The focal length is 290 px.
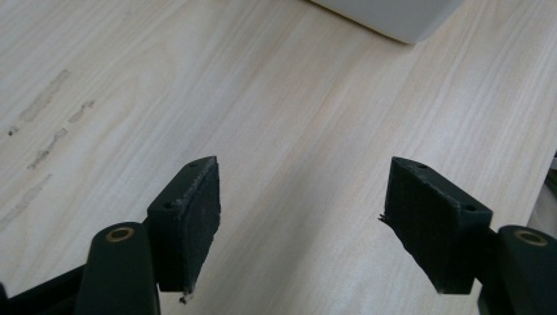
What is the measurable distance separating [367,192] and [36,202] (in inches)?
7.54

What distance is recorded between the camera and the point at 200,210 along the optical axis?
0.081 metres

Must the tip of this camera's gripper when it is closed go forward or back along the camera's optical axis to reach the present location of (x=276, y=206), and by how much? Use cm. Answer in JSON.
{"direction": "forward", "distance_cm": 5.4}

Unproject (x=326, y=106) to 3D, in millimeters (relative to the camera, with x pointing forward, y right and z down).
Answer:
(183, 31, -33)

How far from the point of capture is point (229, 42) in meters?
0.189

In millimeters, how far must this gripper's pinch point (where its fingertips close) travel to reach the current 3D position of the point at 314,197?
60

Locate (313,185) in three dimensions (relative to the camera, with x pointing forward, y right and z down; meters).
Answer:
(0.171, 0.021, 0.017)

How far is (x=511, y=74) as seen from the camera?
0.196 m

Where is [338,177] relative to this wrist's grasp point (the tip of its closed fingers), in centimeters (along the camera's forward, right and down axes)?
(6.0, 2.7, 0.5)

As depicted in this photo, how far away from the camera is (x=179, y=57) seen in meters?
0.185

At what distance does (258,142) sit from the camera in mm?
175

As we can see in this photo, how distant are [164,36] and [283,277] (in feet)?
0.556

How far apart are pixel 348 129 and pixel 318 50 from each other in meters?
0.058

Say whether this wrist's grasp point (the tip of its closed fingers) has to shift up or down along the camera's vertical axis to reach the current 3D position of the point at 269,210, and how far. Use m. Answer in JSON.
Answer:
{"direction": "down", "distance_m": 0.023}

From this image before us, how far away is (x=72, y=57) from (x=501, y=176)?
283 mm

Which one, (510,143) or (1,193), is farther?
(510,143)

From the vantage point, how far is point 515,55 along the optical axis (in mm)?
200

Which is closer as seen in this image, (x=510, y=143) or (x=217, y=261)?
(x=217, y=261)

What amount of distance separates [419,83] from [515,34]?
86 millimetres

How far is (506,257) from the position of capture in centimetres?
6.0

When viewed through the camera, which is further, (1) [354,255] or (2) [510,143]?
(2) [510,143]

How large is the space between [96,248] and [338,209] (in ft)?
0.432

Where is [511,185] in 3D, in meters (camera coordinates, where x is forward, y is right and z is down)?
(0.178, 0.147, 0.018)

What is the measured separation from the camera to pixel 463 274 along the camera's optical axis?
0.072 m

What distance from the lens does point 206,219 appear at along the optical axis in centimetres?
8.7

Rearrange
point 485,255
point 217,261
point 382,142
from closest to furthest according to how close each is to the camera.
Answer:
point 485,255, point 217,261, point 382,142

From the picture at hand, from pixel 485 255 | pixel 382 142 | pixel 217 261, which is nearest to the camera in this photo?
pixel 485 255
